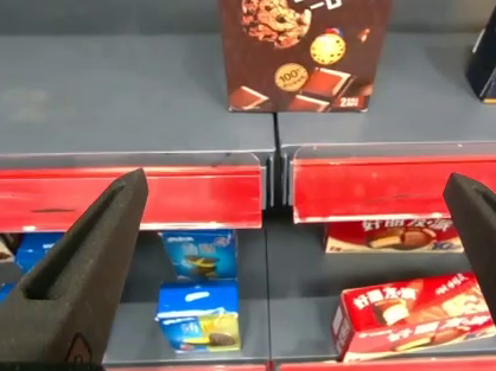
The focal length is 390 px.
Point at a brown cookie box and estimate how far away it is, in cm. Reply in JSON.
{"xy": [303, 27], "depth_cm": 21.3}
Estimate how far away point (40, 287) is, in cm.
7.9
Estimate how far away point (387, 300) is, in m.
0.448
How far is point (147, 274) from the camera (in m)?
0.614
